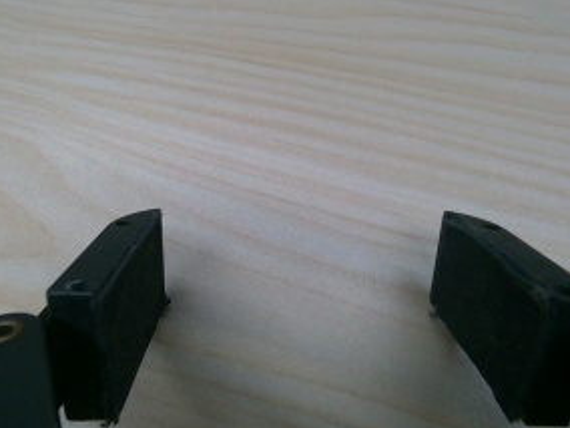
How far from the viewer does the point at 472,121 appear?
5.42 inches

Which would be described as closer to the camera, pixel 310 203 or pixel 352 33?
pixel 310 203

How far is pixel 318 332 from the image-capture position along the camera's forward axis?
102 mm

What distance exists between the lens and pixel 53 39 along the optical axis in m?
0.149

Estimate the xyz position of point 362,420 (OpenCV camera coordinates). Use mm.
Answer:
(16, 44, 94)

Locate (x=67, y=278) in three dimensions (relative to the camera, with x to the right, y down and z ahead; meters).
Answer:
(-0.033, 0.010, 0.063)

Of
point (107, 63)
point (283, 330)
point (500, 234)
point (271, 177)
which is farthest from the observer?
point (107, 63)

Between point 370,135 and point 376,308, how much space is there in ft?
0.176

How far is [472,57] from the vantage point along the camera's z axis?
15.3 cm

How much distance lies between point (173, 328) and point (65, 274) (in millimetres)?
41

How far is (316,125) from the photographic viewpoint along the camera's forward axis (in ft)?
0.439

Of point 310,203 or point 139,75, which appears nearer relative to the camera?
point 310,203

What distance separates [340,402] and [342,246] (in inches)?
1.48

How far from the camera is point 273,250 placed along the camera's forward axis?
112 mm

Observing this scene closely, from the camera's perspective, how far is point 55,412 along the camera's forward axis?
0.157 ft

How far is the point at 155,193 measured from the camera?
4.68 inches

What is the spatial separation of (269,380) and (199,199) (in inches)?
1.98

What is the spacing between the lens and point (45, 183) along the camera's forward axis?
0.118 meters

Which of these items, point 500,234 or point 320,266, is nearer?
point 500,234

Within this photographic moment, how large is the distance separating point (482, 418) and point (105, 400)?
7.7 centimetres

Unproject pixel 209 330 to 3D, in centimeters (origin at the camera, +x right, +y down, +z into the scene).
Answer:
(-1.8, 2.7, 10.1)

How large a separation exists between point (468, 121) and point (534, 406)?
92 mm

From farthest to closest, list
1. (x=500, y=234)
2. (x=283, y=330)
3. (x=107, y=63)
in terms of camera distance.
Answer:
(x=107, y=63) → (x=283, y=330) → (x=500, y=234)
